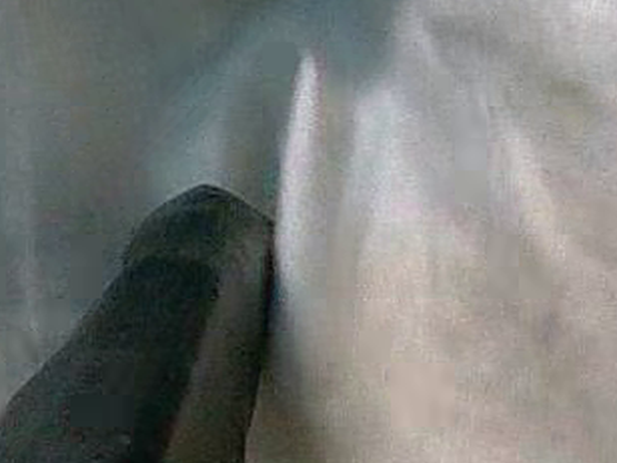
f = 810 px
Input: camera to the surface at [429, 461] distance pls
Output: about 8.4 cm
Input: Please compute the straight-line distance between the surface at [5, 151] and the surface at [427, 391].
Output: about 5.1 cm
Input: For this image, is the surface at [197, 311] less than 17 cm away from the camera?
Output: yep
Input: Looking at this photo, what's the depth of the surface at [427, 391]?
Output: about 8.6 cm
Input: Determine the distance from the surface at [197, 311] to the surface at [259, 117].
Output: about 3.1 cm
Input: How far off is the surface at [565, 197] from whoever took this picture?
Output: about 7.4 cm
